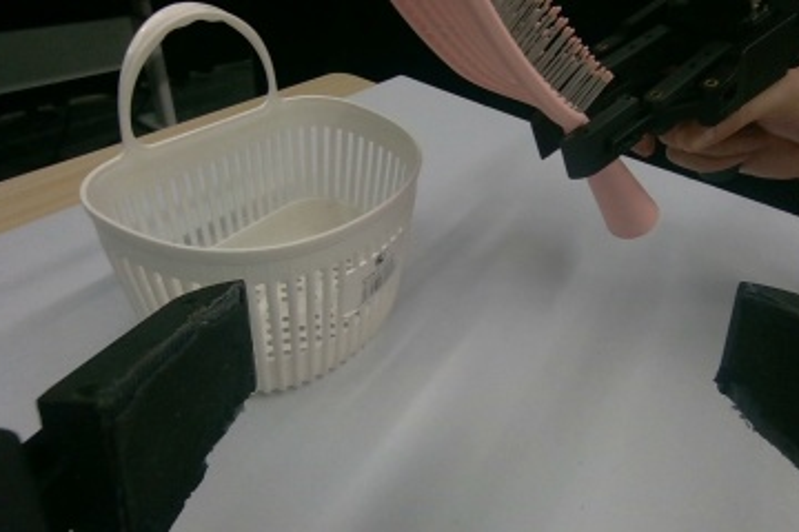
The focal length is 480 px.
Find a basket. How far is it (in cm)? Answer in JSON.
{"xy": [265, 200], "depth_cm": 30.1}
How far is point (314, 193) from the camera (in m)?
0.33
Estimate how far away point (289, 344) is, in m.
0.23
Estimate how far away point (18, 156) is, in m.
1.46
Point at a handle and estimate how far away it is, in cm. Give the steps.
Position in the image: (624, 202)
Endpoints: (604, 214), (643, 188)
Size in pixels = √((643 - 604)² + (214 - 188)²) = 47 px
Real size ≈ 2.4 cm
Distance from the camera = focal length · real size / size in pixels = 480 · 2.4 / 47 = 24.5 cm
